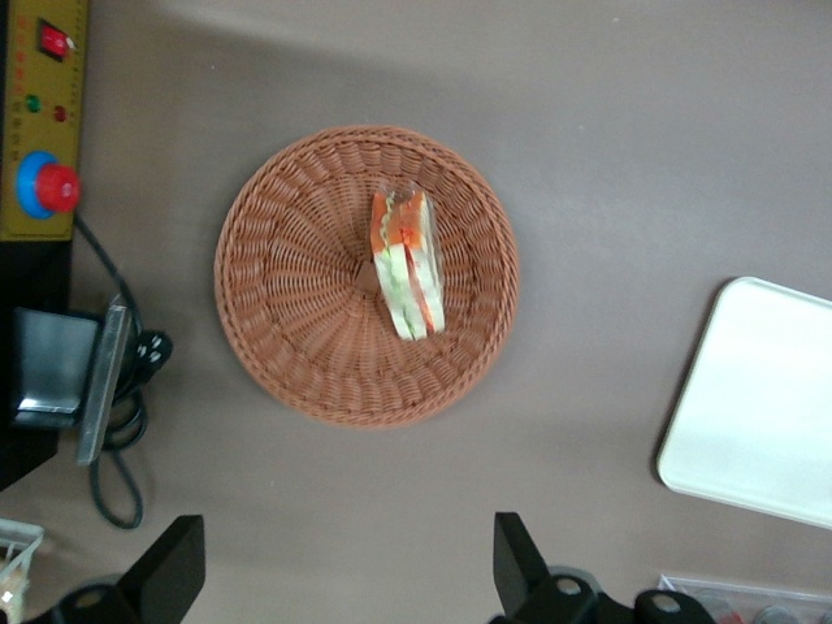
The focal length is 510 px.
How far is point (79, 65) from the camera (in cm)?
45.5
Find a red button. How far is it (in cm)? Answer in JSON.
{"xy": [60, 115], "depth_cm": 43.8}
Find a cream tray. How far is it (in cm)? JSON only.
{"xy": [768, 402], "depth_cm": 59.7}
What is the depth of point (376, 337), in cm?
53.0
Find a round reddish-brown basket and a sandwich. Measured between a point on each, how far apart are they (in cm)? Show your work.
Round reddish-brown basket: at (285, 299), depth ≈ 51.2 cm
Sandwich: at (407, 267), depth ≈ 42.1 cm
Gap across the image ≈ 12.8 cm
Depth gap = 51.2 − 42.1 = 9.1 cm
Total distance = √(gap across the image² + depth gap²) = √(12.8² + 9.1²) = 15.7 cm
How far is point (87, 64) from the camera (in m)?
0.479
